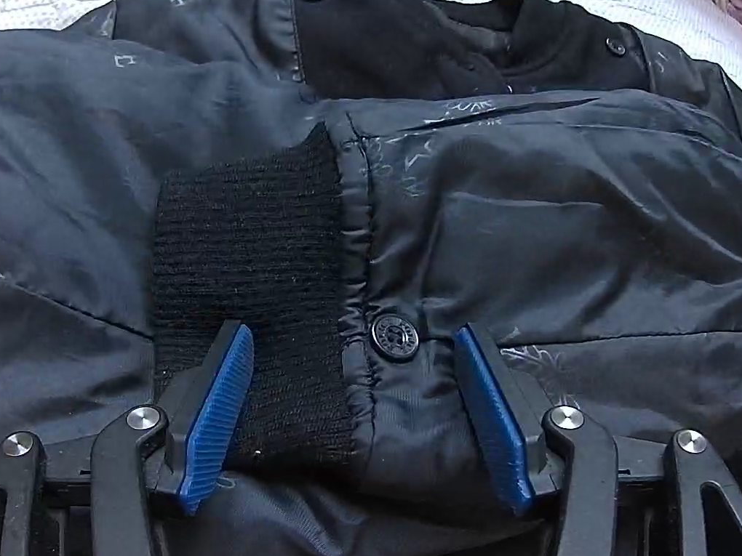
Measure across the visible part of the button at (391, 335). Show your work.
Real size ≈ 1.3 cm
Endpoints: (371, 323), (416, 350)
Apparent size = √((416 − 371)² + (350 − 323)²) = 52 px
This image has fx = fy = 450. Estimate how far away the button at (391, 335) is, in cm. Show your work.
Depth = focal length × real size / apparent size = 450 × 1.3 / 52 = 11.2 cm
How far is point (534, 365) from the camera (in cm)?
10.5
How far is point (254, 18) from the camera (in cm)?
19.7
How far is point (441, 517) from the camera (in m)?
0.094
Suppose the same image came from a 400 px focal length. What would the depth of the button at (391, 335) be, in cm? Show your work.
Depth = focal length × real size / apparent size = 400 × 1.3 / 52 = 10.0 cm
